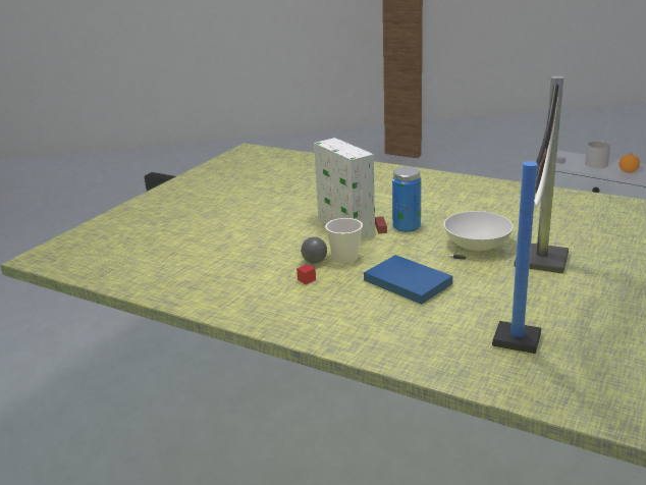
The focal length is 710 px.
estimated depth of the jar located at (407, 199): 1.67 m
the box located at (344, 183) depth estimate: 1.64 m
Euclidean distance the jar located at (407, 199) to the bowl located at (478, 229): 0.19 m
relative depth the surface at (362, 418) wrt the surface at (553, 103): 0.92 m
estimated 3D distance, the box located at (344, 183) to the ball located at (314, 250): 0.19 m
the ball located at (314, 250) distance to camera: 1.56 m
